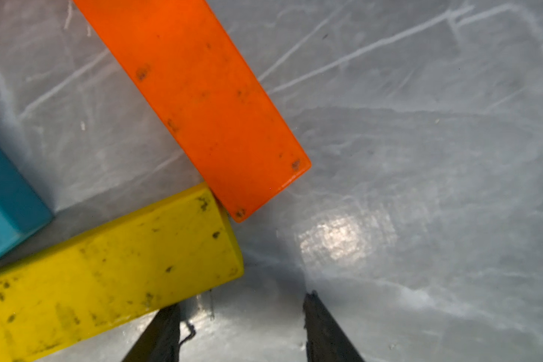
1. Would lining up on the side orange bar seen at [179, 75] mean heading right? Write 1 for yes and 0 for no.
0
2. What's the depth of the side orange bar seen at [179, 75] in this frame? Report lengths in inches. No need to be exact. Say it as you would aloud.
Three inches
